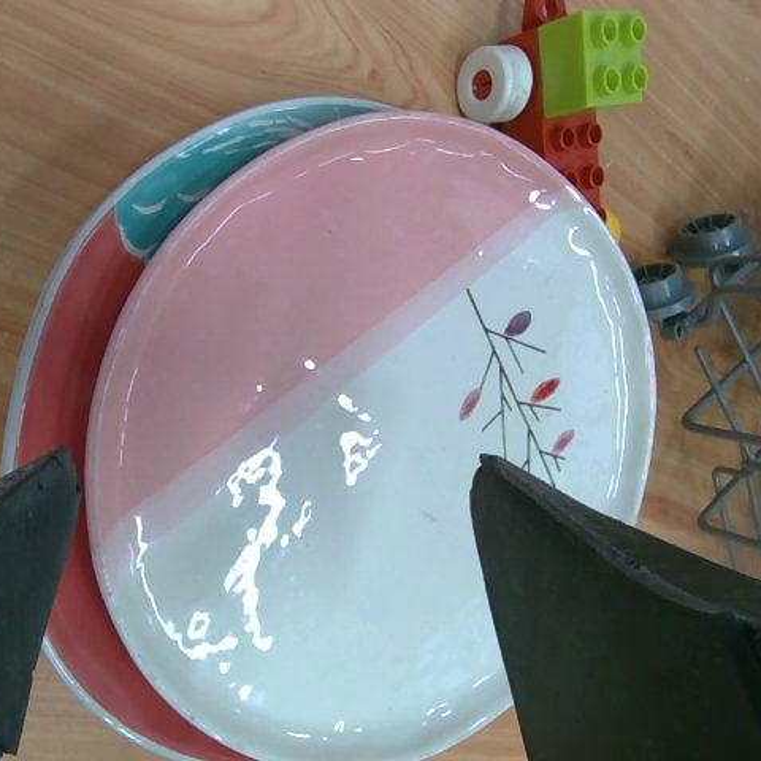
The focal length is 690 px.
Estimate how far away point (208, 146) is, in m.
0.183
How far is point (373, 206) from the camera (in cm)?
20.4
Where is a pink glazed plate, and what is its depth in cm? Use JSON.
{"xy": [382, 321], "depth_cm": 21.2}
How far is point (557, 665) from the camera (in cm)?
10.5
